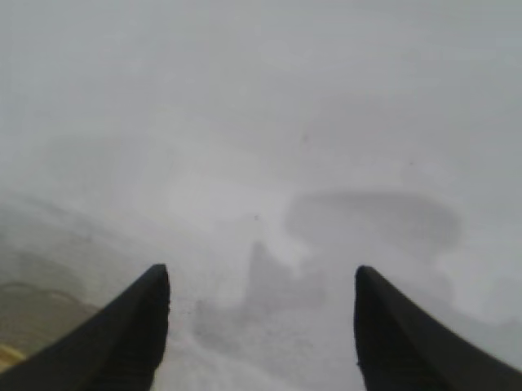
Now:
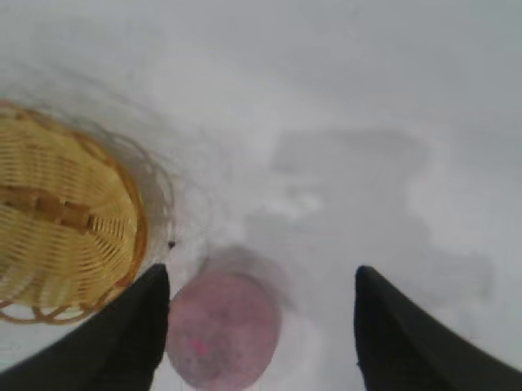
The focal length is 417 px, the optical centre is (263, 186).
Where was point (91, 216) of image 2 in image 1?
out of view
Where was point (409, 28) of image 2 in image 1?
[358, 148]
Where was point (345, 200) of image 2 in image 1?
[331, 346]
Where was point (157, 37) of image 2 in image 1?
[110, 197]
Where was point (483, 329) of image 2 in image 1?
out of view
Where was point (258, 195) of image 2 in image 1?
[235, 353]
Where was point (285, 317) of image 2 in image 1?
out of view
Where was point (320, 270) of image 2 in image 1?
out of view
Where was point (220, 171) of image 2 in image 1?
[190, 331]
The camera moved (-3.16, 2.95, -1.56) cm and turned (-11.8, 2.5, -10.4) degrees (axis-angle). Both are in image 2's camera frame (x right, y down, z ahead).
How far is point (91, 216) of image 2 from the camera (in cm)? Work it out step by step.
Match in image 1: out of view, so can't triangulate
Depth ≈ 24.6 cm
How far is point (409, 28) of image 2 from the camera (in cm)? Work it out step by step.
Match in image 1: (358, 148)
Lens distortion: small
With the camera's turn undone = (358, 148) rotated by (11.8, -2.5, 10.4) degrees = (356, 77)
Parallax in x = 356 - 409 = -53 px
Pixels from centre = 356 - 263 = 93 px
Depth = (focal length * move right - pixels from centre * move ahead) / parallax = (417 * (-3.16) - 93 * (-1.56)) / (-53) = (-1317.72 - (-145.08)) / (-53) = -1172.64 / (-53) = 22.1 cm
